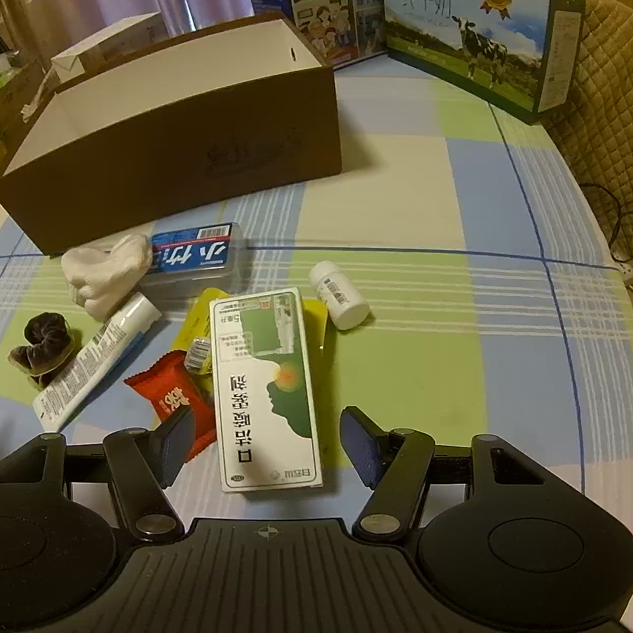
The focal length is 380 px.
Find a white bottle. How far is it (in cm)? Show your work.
Position in the image: (337, 292)
Endpoints: (317, 263), (357, 324)
Size in the image = sqrt((357 - 317)**2 + (324 - 263)**2) = 73 px
Actual size ~ 5.2 cm
Depth = focal length * actual size / size in the image = 380 * 5.2 / 73 = 27.1 cm
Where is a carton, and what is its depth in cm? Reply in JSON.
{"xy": [499, 34], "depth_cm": 29.5}
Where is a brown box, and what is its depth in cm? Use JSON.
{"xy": [224, 110], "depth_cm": 27.8}
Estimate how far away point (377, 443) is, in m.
0.095
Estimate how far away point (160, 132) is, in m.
0.284
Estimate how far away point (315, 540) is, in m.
0.054
